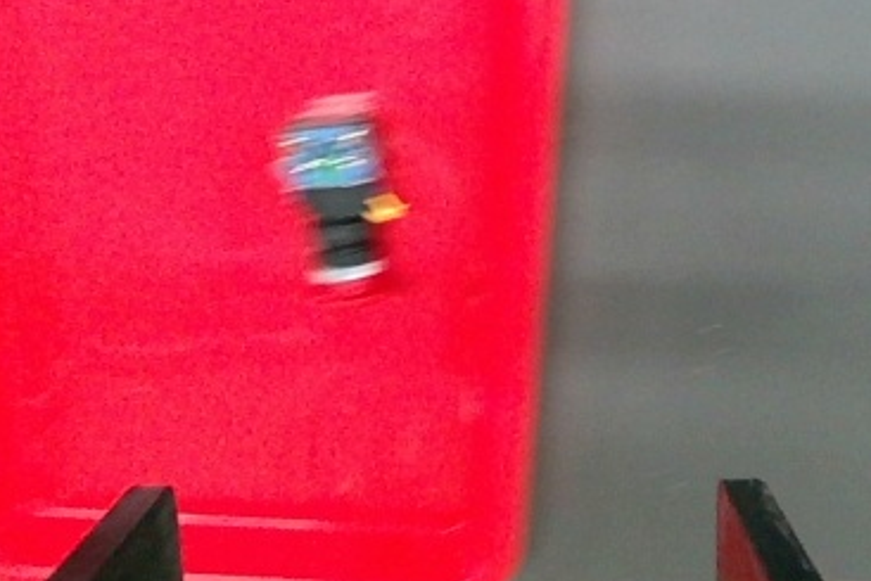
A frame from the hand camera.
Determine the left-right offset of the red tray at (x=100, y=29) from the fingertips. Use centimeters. left: 15.8 cm
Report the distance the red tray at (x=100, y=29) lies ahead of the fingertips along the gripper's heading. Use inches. 8.7 in
